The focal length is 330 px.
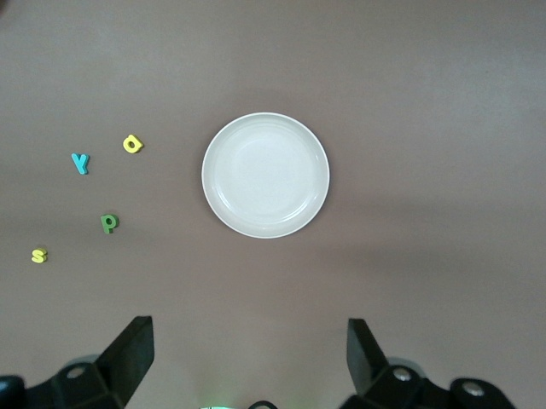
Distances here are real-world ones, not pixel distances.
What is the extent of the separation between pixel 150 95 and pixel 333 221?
35.4 cm

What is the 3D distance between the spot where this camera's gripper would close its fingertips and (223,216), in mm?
380

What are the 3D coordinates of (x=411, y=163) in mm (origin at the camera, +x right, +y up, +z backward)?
(219, 68, -527)

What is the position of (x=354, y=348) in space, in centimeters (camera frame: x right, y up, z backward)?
(3.3, -5.9, -13.6)

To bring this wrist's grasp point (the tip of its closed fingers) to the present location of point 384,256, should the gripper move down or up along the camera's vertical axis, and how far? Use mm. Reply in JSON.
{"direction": "down", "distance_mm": 27}

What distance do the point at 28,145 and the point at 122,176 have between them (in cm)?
15.7

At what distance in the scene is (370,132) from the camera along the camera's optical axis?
51.7 cm

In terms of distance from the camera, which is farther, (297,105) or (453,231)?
(453,231)

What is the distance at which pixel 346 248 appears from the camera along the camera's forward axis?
56.4 centimetres

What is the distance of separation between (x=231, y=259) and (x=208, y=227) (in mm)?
70

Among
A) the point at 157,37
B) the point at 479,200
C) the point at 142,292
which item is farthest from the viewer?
the point at 142,292

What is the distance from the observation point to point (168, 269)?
22.89 inches

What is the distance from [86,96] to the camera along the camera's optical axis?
1.672ft

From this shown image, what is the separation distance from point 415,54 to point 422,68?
24mm

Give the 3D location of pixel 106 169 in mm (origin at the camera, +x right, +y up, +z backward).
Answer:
(-277, 59, -538)

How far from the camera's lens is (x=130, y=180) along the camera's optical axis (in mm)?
542

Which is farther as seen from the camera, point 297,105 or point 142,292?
point 142,292

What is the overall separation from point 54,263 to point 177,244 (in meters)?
0.228

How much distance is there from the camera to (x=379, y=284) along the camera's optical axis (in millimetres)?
580

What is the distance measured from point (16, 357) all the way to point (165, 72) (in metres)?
0.613

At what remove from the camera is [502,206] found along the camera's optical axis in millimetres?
542

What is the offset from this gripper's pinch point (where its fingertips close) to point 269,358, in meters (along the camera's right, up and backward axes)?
(-0.001, -0.230, -0.459)

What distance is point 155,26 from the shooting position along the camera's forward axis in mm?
484

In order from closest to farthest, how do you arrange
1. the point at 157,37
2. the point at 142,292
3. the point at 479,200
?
the point at 157,37 < the point at 479,200 < the point at 142,292

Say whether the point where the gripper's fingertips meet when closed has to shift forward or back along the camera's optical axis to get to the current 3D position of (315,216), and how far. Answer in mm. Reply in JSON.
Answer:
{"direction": "forward", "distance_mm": 387}

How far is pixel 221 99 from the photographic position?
50.8cm

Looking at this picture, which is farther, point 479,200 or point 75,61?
point 479,200
